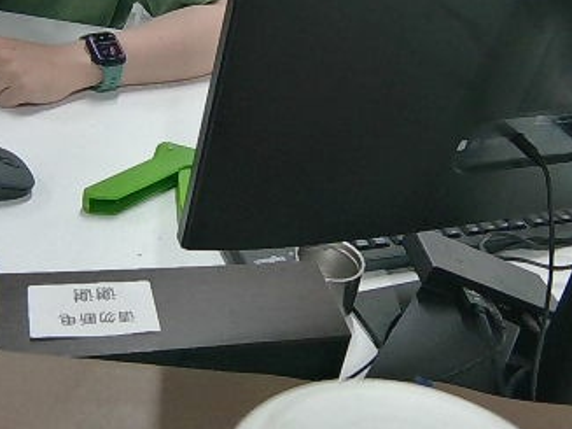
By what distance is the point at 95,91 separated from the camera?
0.91 meters

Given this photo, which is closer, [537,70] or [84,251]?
[537,70]

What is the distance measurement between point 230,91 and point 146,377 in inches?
6.29

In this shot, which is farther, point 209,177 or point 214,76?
point 209,177

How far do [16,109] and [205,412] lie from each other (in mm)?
520

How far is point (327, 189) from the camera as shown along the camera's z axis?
0.50 m

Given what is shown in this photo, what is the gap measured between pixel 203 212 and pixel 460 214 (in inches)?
7.67

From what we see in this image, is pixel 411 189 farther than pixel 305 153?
Yes

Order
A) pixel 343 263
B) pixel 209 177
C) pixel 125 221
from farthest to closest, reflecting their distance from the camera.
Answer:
1. pixel 125 221
2. pixel 343 263
3. pixel 209 177

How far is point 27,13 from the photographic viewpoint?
1054 mm

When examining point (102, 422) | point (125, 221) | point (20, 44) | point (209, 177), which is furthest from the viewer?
point (20, 44)

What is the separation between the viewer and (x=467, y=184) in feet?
1.80

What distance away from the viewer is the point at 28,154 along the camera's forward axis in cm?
77.9

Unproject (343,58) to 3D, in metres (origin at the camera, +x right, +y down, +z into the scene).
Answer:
(0.031, -0.085, 0.435)

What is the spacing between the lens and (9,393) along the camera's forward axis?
1.377 feet

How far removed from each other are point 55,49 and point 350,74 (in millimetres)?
515

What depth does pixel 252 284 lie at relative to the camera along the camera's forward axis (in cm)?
58.1

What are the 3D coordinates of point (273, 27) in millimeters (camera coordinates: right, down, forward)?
(-6, -95, 406)

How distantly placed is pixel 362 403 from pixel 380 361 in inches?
17.68

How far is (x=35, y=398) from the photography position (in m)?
0.42

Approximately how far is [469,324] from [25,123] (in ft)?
1.59

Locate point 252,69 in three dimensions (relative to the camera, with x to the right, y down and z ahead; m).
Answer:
(-0.017, -0.076, 0.419)

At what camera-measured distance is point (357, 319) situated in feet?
2.20
